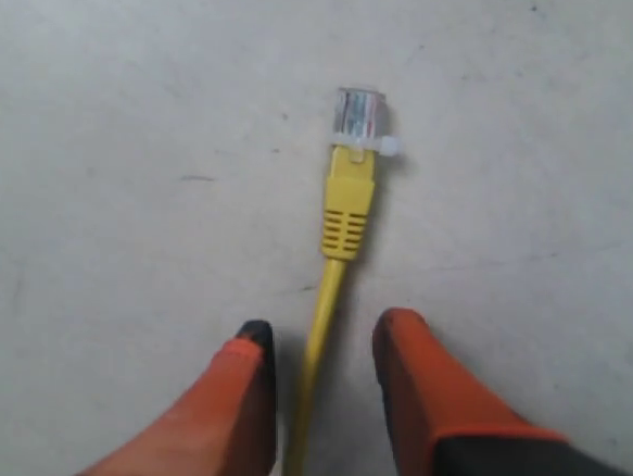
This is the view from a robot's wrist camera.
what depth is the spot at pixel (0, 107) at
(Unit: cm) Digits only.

13.0

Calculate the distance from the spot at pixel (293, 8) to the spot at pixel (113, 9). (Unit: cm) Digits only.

4.3

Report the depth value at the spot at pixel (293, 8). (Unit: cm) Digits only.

13.0

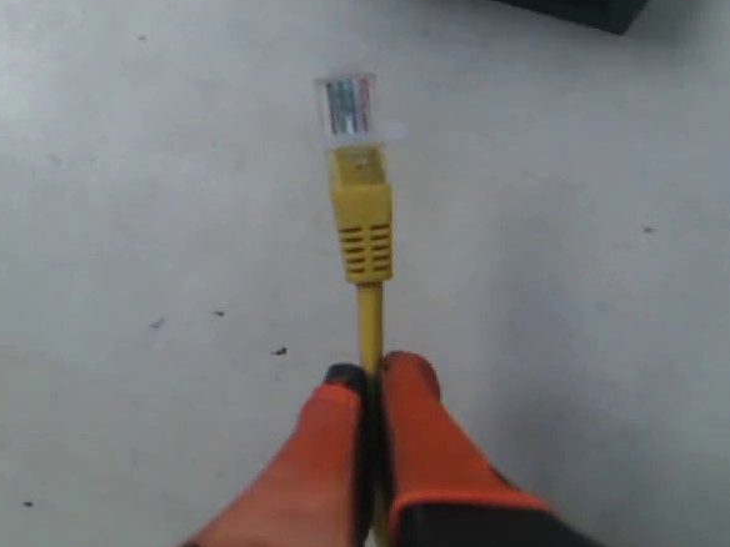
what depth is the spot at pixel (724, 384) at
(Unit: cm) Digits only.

17.0

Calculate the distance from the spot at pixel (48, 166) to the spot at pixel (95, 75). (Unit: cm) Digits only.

3.3

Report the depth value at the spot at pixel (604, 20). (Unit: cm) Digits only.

16.7

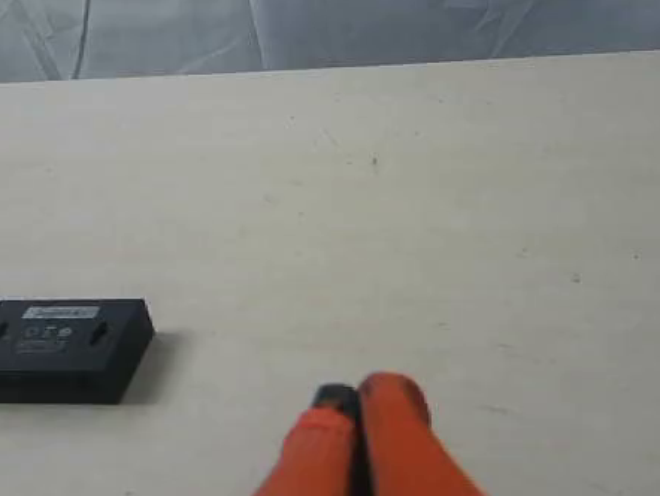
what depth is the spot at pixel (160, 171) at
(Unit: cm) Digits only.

56.6

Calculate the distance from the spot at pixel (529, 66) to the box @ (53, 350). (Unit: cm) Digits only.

46.7

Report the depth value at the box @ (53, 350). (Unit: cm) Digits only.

37.0

